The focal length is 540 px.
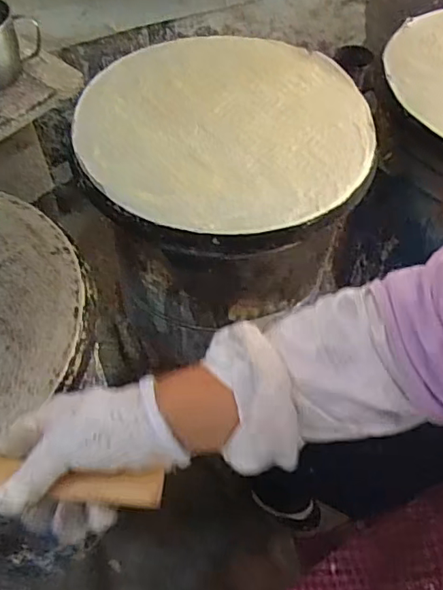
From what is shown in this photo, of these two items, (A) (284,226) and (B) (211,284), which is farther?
(B) (211,284)

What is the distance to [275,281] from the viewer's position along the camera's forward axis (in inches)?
29.38

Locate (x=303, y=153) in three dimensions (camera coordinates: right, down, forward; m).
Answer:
(0.100, -0.175, 0.668)

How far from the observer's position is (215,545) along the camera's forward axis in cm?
107.2

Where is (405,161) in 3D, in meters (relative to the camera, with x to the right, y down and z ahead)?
(0.263, -0.191, 0.778)

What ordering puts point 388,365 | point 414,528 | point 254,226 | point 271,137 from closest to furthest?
point 388,365 < point 414,528 < point 254,226 < point 271,137

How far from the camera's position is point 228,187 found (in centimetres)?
63.1

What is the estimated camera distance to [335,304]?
393 millimetres

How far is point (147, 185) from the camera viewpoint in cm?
63.1

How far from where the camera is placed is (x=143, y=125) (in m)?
0.703

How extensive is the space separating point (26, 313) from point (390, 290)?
0.341 m

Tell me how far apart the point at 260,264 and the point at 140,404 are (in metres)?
0.320

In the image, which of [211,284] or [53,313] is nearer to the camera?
[53,313]

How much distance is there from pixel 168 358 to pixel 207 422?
0.546 metres

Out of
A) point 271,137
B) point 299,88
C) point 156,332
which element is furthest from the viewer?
point 156,332

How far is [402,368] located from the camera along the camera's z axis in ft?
1.198

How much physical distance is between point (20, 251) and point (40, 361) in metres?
0.142

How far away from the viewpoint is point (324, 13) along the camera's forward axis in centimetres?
137.0

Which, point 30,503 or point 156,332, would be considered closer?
point 30,503

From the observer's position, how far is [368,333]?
1.217 feet

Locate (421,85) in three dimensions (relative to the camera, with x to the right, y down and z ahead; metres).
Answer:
(0.277, -0.291, 0.756)

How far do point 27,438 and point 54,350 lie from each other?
11.6 centimetres
